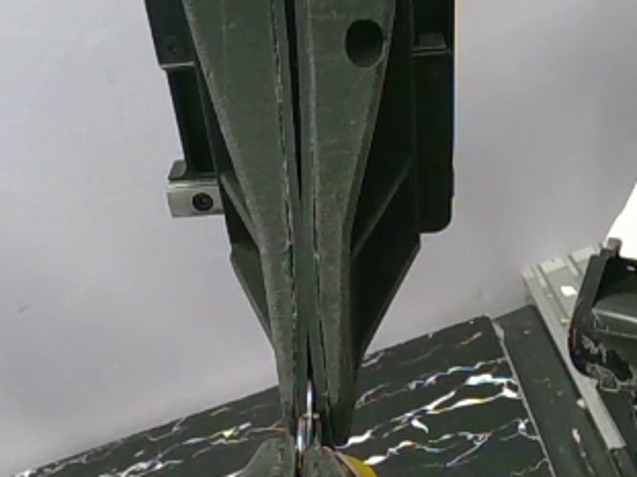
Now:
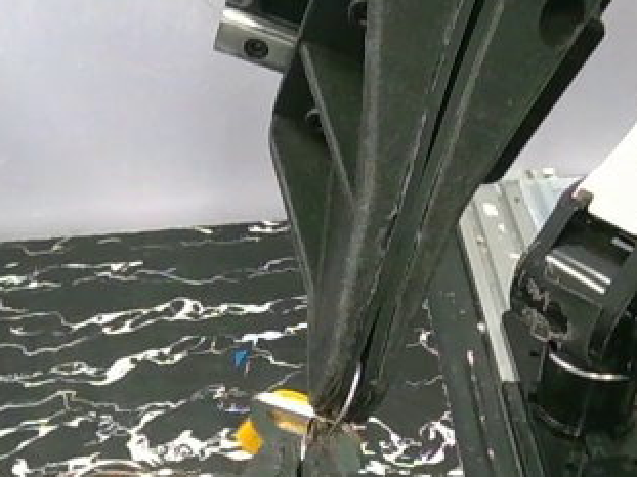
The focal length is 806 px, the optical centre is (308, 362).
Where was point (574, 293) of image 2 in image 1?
[626, 336]
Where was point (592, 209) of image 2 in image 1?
[625, 253]
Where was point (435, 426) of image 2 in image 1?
out of view
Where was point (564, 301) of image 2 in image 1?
[619, 347]
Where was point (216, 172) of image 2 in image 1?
hidden
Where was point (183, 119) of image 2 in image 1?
hidden
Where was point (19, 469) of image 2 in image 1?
out of view
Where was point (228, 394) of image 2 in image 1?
out of view
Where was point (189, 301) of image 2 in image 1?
hidden
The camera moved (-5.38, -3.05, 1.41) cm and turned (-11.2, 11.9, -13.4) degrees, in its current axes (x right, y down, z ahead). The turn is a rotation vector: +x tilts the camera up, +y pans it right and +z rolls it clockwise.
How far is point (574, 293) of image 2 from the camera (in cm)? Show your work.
Match in image 1: (626, 336)
Lens distortion: small
Without the rotation = (626, 336) rotated by (11.2, -11.9, 13.4) degrees = (465, 236)
Shift in x = 465 - 574 = -109 px
Pixels from centre = 465 - 308 = 157 px
Depth = (focal length * move right - pixels from centre * move ahead) / shift = (806 * (-5.38) - 157 * 1.41) / (-109) = (-4336.28 - 221.37) / (-109) = -4557.65 / (-109) = 41.8 cm
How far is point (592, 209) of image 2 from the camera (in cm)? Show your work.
Match in image 1: (625, 253)
Lens distortion: small
Without the rotation = (625, 253) rotated by (11.2, -11.9, 13.4) degrees = (487, 156)
Shift in x = 487 - 592 = -105 px
Pixels from centre = 487 - 308 = 179 px
Depth = (focal length * move right - pixels from centre * move ahead) / shift = (806 * (-5.38) - 179 * 1.41) / (-105) = (-4336.28 - 252.39) / (-105) = -4588.67 / (-105) = 43.7 cm
